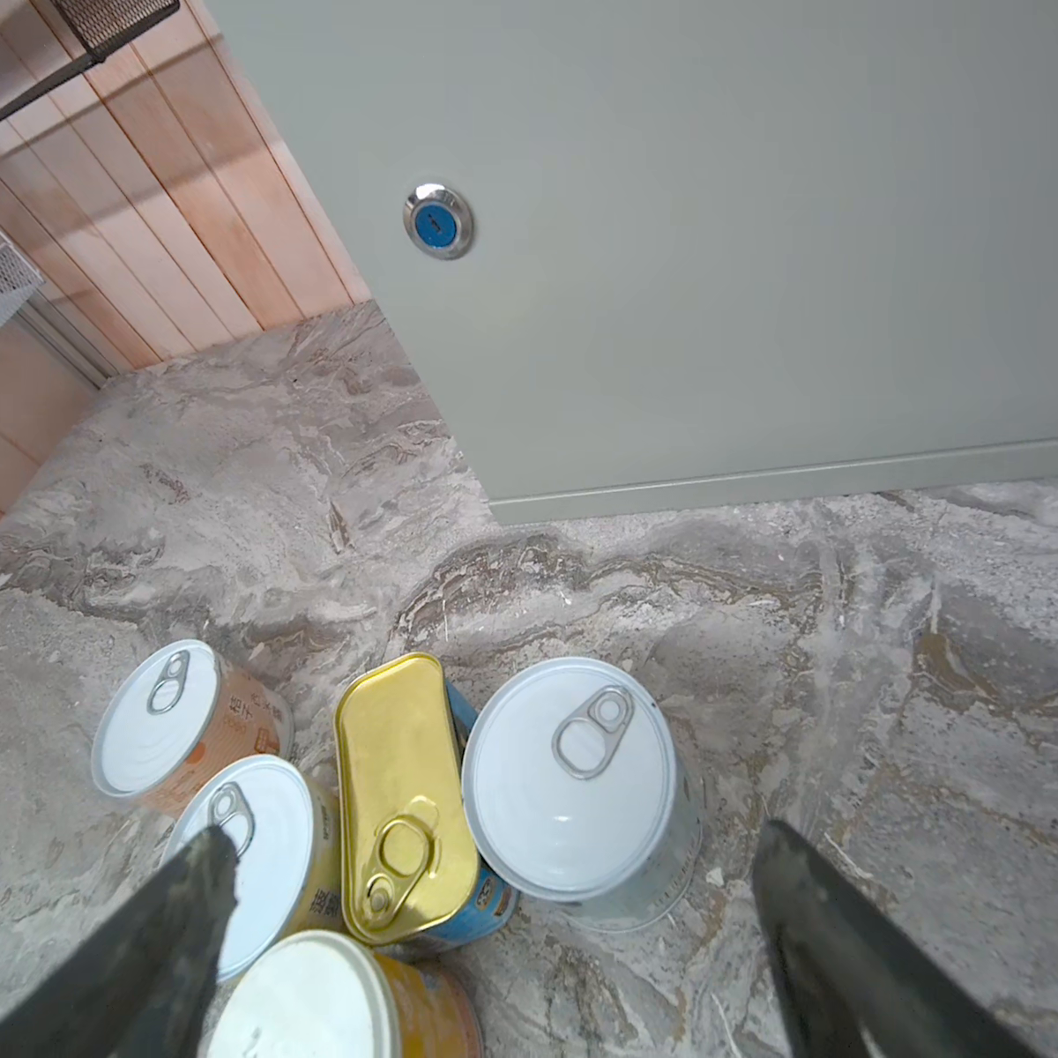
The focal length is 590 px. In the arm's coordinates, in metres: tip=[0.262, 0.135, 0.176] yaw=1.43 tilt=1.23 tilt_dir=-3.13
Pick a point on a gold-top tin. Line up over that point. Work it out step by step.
Gold-top tin: pixel (407, 797)
Going straight down, the gripper lands at: (671, 976)
Offset right in the image ≈ -0.082 m
Offset up in the image ≈ 0.053 m
Image right, in the arm's axes = (cos(yaw), sin(yaw)) = (cos(1.43), sin(1.43)) = (0.140, 0.990)
Image up, in the arm's axes = (-sin(yaw), cos(yaw)) = (-0.990, 0.140)
Move = offset right × image right + offset up × image up = -0.082 × (0.140, 0.990) + 0.053 × (-0.990, 0.140) = (-0.064, -0.074) m
Goal = tip + move = (0.262, 0.135) + (-0.064, -0.074) = (0.198, 0.061) m
Distance to move = √((-0.064)² + (-0.074)²) = 0.098 m
Lined up before the move (within 0.02 m)? 0.098 ≥ 0.02, so no
